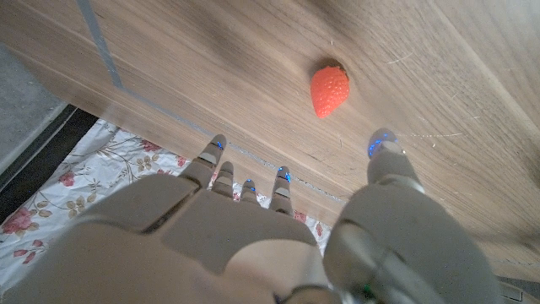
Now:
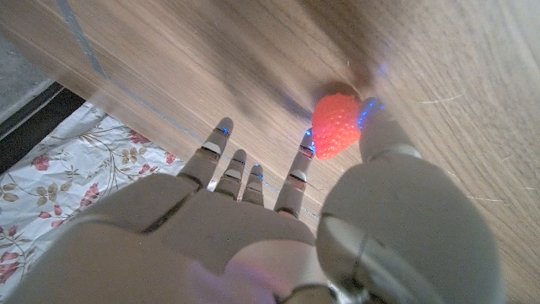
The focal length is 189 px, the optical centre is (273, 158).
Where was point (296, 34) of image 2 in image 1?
[292, 27]
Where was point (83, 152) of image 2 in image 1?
[103, 165]
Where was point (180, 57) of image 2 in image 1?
[198, 59]
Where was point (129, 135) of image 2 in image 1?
[141, 145]
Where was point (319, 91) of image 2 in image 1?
[312, 67]
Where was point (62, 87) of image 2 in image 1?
[75, 108]
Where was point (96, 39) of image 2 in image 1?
[121, 56]
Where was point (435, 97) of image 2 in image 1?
[396, 57]
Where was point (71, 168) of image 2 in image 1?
[94, 181]
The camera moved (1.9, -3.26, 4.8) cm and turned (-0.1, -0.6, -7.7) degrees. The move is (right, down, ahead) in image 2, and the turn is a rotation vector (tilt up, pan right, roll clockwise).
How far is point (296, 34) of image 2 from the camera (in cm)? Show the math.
Same point in image 1: (292, 27)
Lens distortion: small, but non-square pixels can throw off triangulation
Depth ≈ 12.7 cm
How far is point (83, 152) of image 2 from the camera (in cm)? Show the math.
Same point in image 1: (103, 165)
Lens distortion: small
With the camera's turn undone = (103, 165) rotated by (0.1, 0.6, 7.7) degrees = (107, 142)
Disparity in x = 107 - 83 = 24 px
Pixels from centre = 107 - 273 = -166 px
Depth = (focal length × move right - pixels from centre × move ahead) / disparity = (189 × 1.9 - (-166) × 4.8) / 24 = (359.1 - (-796.8)) / 24 = 1155.9 / 24 = 48.2 cm
